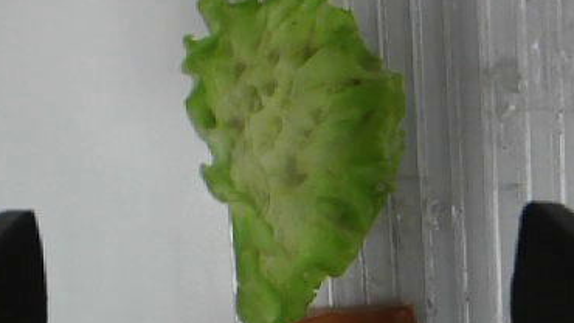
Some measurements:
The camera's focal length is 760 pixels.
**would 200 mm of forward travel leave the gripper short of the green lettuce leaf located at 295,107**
no

